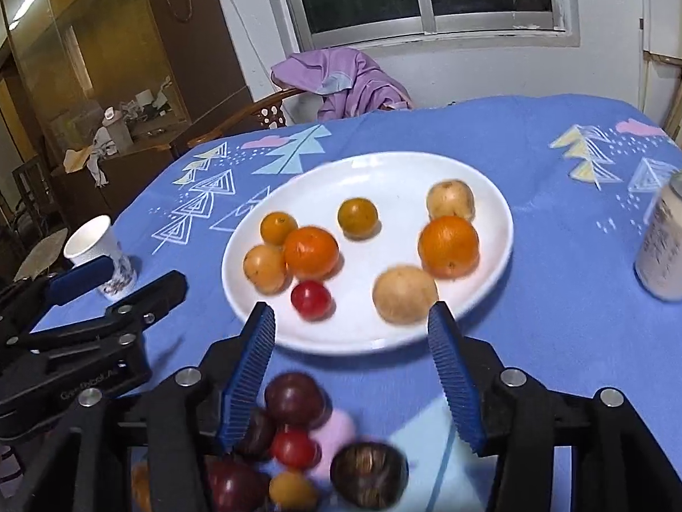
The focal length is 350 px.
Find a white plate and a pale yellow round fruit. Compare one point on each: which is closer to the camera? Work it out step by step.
White plate: at (400, 180), depth ≈ 38.5 cm
Pale yellow round fruit: at (406, 294), depth ≈ 23.4 cm
Comparison: 23.4 < 38.5
Closer: pale yellow round fruit
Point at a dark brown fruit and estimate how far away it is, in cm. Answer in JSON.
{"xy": [368, 471], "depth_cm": 15.5}
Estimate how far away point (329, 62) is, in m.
1.055
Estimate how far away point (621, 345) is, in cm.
18.6
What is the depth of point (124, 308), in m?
0.132
